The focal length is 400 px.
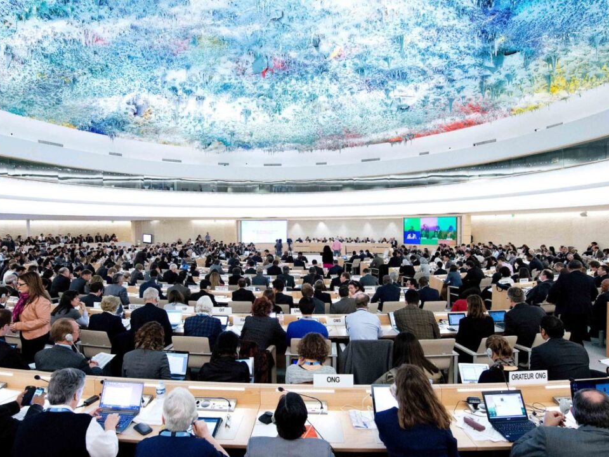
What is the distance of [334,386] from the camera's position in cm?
337

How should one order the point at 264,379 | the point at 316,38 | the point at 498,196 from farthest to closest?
the point at 498,196
the point at 316,38
the point at 264,379

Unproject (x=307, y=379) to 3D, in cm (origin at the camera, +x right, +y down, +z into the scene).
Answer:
(3, 139, 372)

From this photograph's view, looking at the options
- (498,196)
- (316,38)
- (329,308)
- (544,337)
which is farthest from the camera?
(498,196)

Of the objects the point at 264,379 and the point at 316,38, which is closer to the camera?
the point at 264,379

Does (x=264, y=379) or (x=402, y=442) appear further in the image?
(x=264, y=379)

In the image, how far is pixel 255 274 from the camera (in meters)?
11.5

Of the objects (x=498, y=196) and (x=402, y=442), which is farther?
(x=498, y=196)

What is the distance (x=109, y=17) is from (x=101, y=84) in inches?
175

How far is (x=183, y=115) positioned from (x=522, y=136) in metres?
13.9

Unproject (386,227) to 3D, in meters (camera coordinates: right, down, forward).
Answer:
(5.29, -0.06, 25.92)

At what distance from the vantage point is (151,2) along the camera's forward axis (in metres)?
9.01

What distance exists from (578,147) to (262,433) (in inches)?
607

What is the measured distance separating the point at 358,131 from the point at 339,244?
6.32 m

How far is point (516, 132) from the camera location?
663 inches

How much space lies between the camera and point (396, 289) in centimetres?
791

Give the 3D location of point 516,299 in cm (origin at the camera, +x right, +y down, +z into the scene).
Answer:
(295, 98, 558)

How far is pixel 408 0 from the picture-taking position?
9.09 m

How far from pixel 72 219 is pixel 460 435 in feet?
79.9

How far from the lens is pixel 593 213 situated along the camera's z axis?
1695 centimetres

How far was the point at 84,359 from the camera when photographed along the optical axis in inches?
152

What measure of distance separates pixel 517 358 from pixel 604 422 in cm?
329

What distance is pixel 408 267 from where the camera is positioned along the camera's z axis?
10.6 metres
